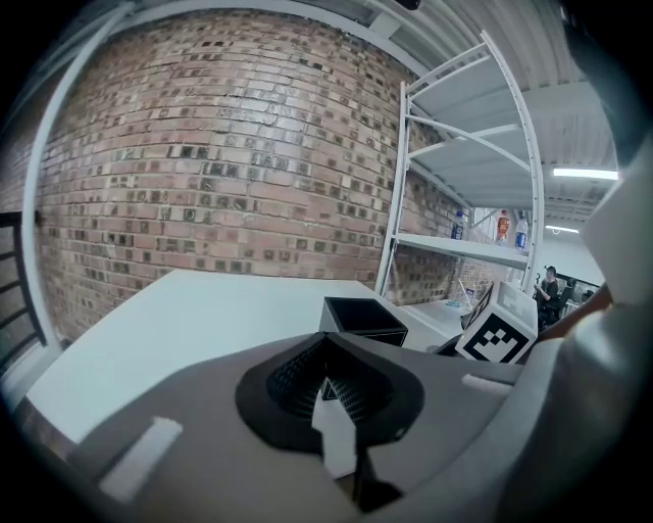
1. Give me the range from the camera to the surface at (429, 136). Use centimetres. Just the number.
79.4
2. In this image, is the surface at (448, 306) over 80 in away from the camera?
No
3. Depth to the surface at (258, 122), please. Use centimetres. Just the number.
46.0
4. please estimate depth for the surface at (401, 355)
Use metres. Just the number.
0.070
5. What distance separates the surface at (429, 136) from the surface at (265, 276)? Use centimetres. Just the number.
136.1
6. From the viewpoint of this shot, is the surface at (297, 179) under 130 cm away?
Yes
